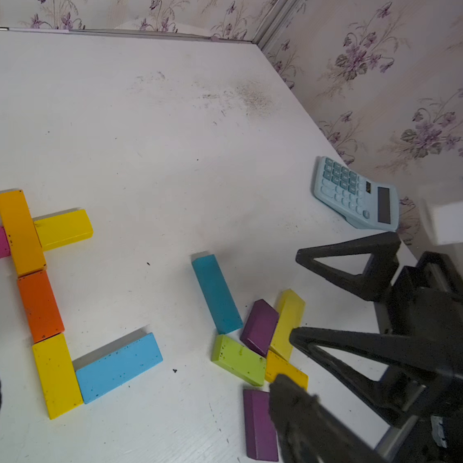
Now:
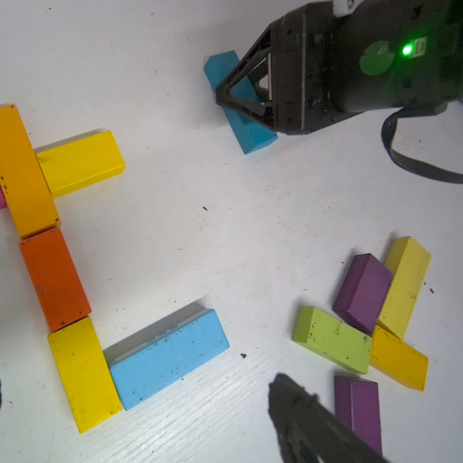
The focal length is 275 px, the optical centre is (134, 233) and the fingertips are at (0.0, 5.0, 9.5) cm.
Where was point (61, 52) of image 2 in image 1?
[55, 158]
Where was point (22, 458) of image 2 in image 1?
[3, 444]
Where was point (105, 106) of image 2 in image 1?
[83, 194]
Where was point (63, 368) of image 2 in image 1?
[41, 369]
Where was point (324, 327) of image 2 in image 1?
[230, 349]
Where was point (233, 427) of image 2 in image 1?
[167, 426]
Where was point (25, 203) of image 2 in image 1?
[23, 252]
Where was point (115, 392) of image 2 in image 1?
[78, 389]
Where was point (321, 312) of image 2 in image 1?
[229, 338]
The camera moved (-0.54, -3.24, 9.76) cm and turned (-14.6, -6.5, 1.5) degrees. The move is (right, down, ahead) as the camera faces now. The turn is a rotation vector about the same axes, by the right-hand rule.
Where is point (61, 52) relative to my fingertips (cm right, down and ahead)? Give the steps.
Match in image 1: (55, 158)
Lens distortion: small, but non-square pixels can throw off triangulation
Depth: about 23.6 cm
Right of the camera: about -6.3 cm
Down from the camera: about -14.6 cm
Offset = (right, down, depth) - fingertips = (-6.3, -14.6, 23.6) - (0.0, 5.0, 9.5) = (-6.3, -19.6, 14.1) cm
Between the fingers? no
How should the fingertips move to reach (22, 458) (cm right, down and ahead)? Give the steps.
Match in image 1: (3, 444)
Lens distortion: small
Corrected for the turn = (3, 444) rotated by (14.6, 6.5, -1.5) degrees = (58, 346)
Disparity in y = 346 - 458 = -112 px
Pixels from centre = 346 - 233 = 113 px
Depth = (focal length * move down - pixels from centre * move ahead) / disparity = (275 * (-3.24) - 113 * 9.76) / (-112) = (-891 - 1102.88) / (-112) = -1993.88 / (-112) = 17.8 cm
Right of the camera: about -7.3 cm
Down from the camera: about 13.7 cm
Offset = (right, down, depth) - fingertips = (-7.3, 13.7, 17.8) - (0.0, 5.0, 9.5) = (-7.3, 8.7, 8.3) cm
Between the fingers? no
